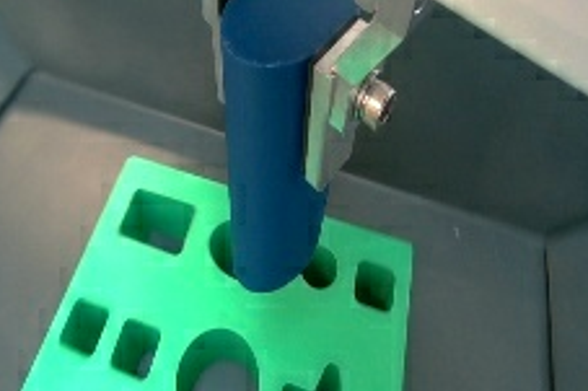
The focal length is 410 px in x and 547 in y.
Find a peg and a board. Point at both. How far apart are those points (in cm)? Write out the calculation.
Peg: at (281, 133), depth ≈ 12.2 cm
Board: at (128, 288), depth ≈ 28.5 cm
Difference in the image plane ≈ 11.6 cm
Depth difference = 28.5 − 12.2 = 16.3 cm
Straight-line distance = √(difference in the image plane² + depth difference²) = √(11.6² + 16.3²) = 20.0 cm
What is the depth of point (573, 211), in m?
0.325
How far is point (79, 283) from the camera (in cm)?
28.7
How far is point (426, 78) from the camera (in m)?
0.308
